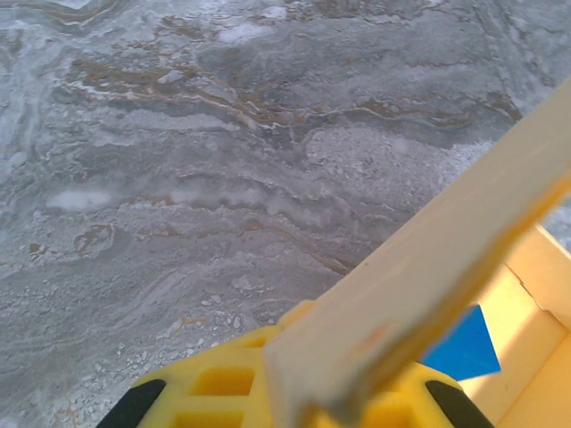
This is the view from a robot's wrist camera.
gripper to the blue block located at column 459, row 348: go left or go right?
Right.
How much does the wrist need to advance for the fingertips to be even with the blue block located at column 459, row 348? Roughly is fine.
53 mm.
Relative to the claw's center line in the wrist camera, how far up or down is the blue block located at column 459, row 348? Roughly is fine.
Down 56 mm.
